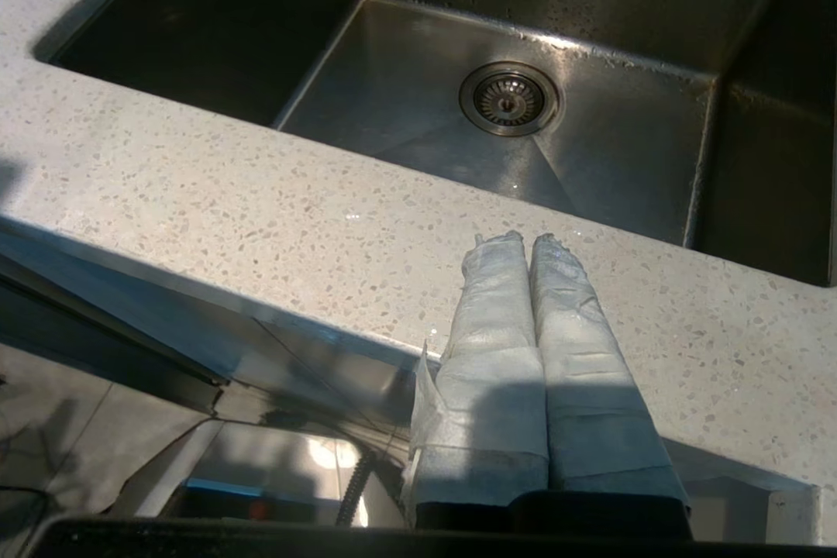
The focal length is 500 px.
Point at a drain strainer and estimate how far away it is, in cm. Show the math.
Pixel: (507, 90)
Edge pixels: (459, 99), (556, 99)
Span in pixels = 556 − 459 = 97 px
Physical span ≈ 12.1 cm
Depth = focal length × physical span / span in pixels = 500 × 12.1 / 97 = 62.4 cm
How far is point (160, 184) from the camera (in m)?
0.278
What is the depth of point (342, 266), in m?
0.258
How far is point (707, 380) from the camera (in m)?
0.237
